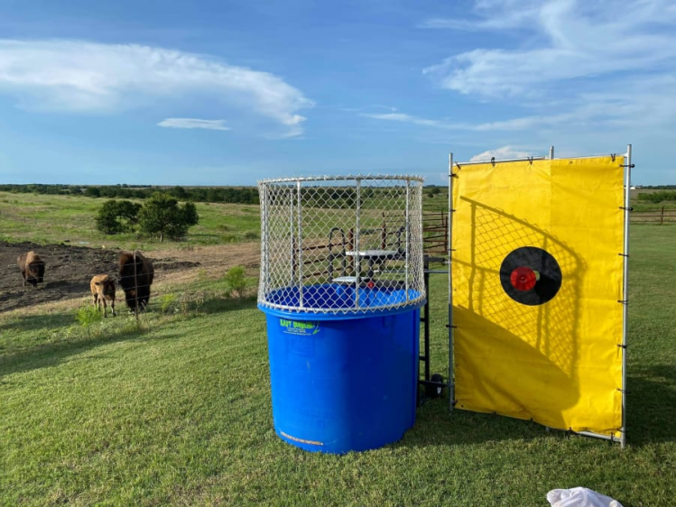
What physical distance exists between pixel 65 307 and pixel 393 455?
9856 mm

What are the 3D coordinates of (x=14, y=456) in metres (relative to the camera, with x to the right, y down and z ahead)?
(-2.76, 1.74, 4.17)

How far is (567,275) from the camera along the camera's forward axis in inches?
170

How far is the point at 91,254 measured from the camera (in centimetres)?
1899

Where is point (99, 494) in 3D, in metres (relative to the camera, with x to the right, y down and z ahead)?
(-1.75, 1.77, 3.57)

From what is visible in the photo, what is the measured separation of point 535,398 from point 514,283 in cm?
107

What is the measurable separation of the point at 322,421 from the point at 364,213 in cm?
177

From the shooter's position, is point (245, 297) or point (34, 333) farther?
point (245, 297)

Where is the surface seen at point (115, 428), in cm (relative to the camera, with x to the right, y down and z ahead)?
(-212, 166, 463)

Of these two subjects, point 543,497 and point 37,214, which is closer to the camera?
point 543,497

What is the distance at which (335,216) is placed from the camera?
4.14 meters

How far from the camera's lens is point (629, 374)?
5.73 meters

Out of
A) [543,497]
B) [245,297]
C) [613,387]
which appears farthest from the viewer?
[245,297]

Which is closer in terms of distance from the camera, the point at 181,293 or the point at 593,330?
the point at 593,330

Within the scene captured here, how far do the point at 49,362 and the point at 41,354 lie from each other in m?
0.61

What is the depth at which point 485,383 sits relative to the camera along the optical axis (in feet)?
15.5

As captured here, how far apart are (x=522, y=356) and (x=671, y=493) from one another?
58.3 inches

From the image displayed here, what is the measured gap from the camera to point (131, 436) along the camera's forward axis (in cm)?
447

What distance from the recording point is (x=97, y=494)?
3.58 m

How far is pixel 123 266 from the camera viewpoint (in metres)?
10.5

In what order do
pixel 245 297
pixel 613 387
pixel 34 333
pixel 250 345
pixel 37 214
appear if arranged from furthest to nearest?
1. pixel 37 214
2. pixel 245 297
3. pixel 34 333
4. pixel 250 345
5. pixel 613 387

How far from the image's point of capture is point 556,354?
173 inches

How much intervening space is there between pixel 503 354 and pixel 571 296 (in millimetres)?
835
